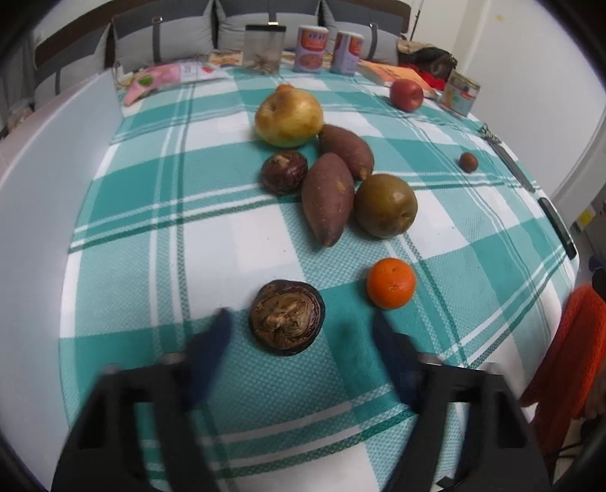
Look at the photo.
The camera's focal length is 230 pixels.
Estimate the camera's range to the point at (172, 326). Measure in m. 0.123 meters.
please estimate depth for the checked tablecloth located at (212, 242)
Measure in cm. 15.8 centimeters.
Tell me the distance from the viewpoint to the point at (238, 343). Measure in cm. 12.4 centimeters.
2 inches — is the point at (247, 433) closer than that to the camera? No.
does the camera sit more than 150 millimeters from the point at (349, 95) Yes.
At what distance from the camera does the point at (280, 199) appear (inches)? 7.3 inches.
